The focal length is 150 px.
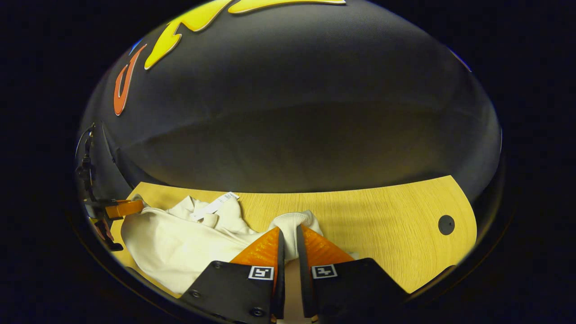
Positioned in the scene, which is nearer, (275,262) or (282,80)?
(275,262)

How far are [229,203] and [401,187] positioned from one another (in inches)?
13.86

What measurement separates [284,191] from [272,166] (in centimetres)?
7.3

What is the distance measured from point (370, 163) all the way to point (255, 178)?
0.655ft

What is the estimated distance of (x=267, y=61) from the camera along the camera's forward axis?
4.65 inches

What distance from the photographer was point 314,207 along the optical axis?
0.238 m

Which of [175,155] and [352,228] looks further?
[175,155]

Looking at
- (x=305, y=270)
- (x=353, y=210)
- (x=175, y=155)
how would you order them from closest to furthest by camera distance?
(x=305, y=270)
(x=353, y=210)
(x=175, y=155)

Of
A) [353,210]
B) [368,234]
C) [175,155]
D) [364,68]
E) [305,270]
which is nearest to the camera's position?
[305,270]

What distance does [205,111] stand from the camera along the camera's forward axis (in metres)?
0.169

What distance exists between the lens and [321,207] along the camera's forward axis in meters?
0.235

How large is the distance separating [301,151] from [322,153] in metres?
0.031

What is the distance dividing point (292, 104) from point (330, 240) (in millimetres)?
215

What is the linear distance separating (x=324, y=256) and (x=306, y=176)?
16.9 centimetres

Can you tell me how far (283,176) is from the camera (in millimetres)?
246

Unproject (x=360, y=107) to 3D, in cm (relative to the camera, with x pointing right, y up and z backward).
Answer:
(8.7, 7.9, -14.4)

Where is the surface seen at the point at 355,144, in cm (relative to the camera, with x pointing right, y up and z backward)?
(9.4, 3.3, -18.3)

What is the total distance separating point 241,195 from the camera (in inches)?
11.33

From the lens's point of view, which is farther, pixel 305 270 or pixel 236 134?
pixel 236 134

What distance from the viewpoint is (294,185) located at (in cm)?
26.1

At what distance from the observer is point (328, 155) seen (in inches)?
8.00

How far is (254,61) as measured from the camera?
0.119 m

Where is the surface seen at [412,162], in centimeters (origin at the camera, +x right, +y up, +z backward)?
(22.6, 0.6, -19.0)
